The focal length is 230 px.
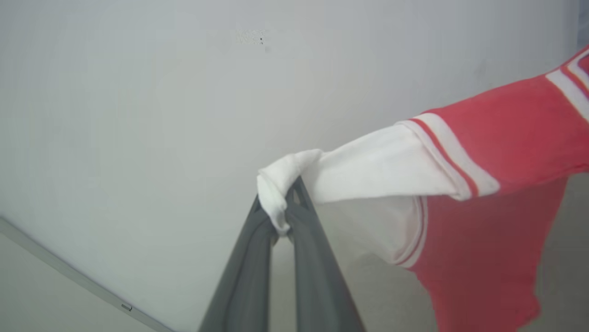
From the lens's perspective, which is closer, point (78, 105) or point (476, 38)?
point (78, 105)

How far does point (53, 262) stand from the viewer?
21.05 inches

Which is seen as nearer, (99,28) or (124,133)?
(99,28)

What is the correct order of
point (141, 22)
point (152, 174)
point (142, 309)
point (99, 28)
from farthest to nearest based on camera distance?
point (142, 309), point (152, 174), point (141, 22), point (99, 28)

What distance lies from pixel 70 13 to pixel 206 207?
0.50 metres

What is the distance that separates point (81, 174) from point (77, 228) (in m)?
0.16

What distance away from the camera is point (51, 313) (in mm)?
470

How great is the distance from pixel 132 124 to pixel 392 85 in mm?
700

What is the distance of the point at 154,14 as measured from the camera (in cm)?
46.9

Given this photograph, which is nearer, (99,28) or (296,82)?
(99,28)

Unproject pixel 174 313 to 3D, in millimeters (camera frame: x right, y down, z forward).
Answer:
(-400, 518, 738)

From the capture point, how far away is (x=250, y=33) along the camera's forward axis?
527 millimetres

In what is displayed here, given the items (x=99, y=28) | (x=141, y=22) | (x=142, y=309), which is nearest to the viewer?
(x=99, y=28)

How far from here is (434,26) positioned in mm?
626

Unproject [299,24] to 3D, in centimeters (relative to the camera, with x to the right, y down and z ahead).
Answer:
(1.5, -33.2, 54.6)

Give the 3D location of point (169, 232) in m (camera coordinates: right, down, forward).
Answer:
(-0.356, 0.208, 0.638)

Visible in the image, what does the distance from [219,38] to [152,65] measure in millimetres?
165

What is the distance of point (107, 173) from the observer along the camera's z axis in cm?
54.8

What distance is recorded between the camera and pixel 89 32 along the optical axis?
1.283 feet

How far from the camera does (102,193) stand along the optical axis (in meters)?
0.56

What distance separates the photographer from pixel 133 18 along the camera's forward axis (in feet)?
1.45

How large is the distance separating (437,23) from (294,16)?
42.2 centimetres

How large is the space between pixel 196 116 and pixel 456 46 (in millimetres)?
781
